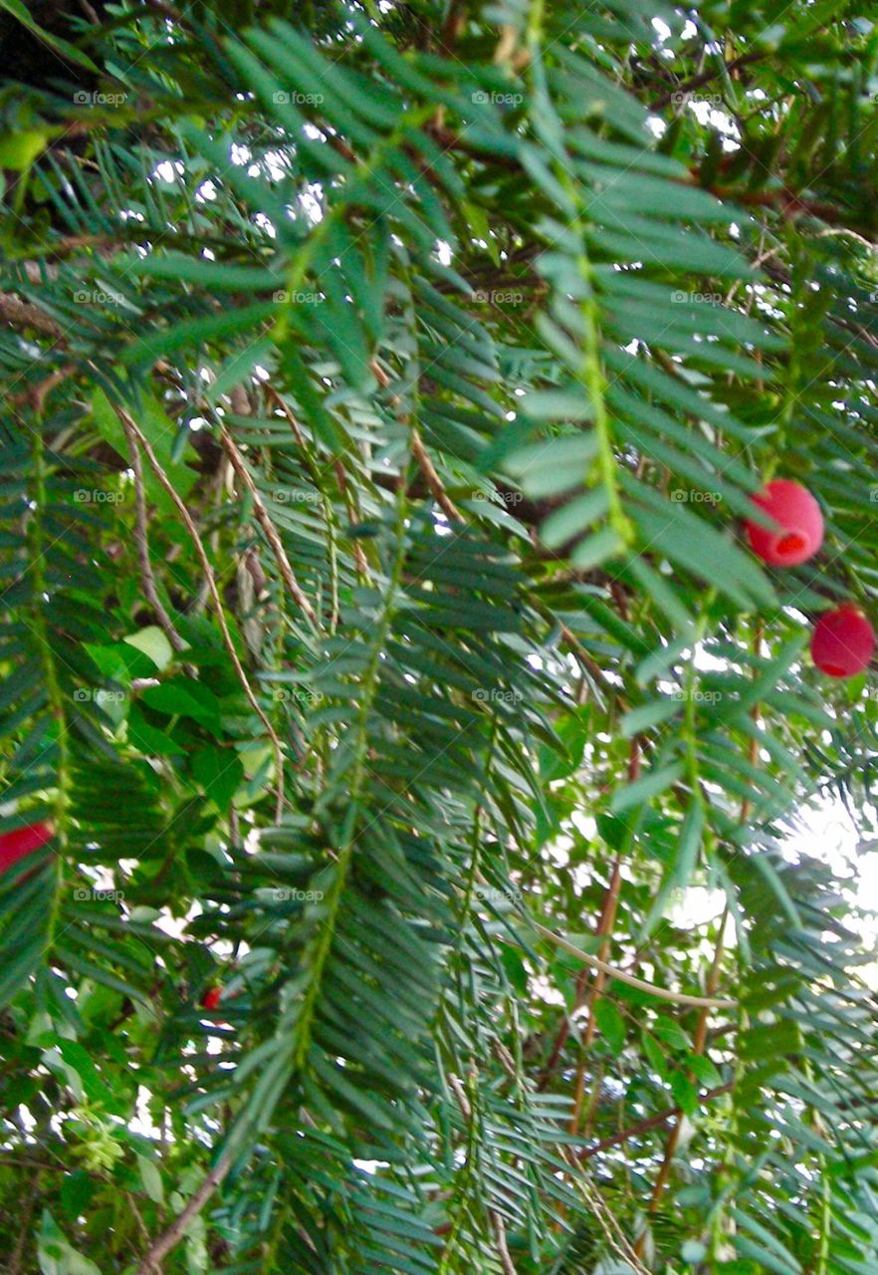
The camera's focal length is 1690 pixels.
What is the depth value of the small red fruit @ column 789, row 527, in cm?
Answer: ~18.8 centimetres
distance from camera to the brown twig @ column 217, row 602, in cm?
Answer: ~29.8 centimetres
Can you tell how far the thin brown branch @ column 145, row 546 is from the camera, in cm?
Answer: ~31.6 centimetres
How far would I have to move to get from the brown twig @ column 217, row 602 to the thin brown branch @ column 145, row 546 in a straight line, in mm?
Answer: ~26 millimetres
